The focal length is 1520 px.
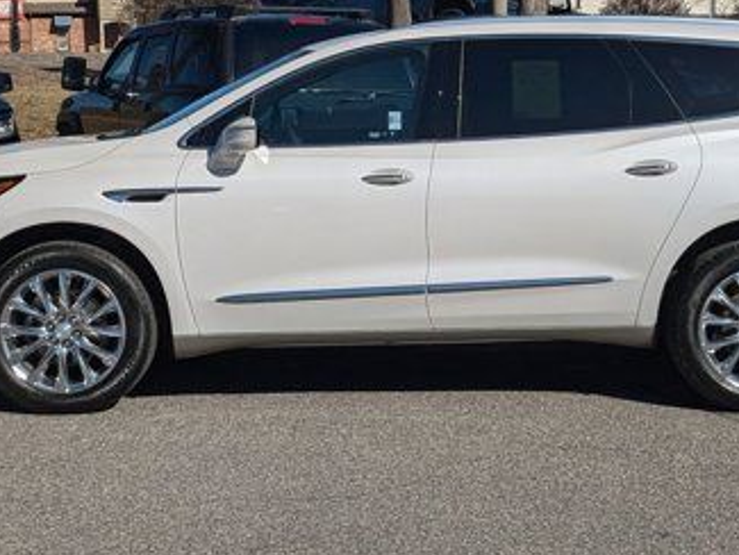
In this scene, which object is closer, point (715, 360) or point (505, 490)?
point (505, 490)

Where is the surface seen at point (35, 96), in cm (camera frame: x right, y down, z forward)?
(-500, -271, 2296)

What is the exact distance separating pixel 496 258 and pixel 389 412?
0.87 meters

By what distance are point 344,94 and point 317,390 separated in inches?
58.2

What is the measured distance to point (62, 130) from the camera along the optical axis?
44.4 ft

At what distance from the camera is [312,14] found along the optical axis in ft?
38.9

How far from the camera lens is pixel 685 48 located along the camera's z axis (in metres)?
7.04

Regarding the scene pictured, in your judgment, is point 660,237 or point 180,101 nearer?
point 660,237

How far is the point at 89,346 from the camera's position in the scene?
22.7 feet

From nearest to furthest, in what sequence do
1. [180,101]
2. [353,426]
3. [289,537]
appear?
1. [289,537]
2. [353,426]
3. [180,101]

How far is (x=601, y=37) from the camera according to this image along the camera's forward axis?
23.1 ft

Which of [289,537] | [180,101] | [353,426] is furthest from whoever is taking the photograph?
[180,101]

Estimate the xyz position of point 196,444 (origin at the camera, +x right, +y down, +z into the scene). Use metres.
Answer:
(-0.73, 0.70, 6.46)

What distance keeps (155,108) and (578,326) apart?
18.0 ft

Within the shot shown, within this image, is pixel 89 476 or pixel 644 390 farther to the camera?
pixel 644 390

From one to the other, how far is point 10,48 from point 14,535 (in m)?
61.2

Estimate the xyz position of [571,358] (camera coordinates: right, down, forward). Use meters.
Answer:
(1.09, 0.44, 8.22)

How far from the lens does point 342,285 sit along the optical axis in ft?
22.4

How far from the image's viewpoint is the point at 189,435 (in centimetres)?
662

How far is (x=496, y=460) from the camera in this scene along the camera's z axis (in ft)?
20.3

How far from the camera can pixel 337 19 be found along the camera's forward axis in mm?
11788

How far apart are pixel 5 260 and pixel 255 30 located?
4.75 metres

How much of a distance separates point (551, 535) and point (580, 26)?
2.80 meters
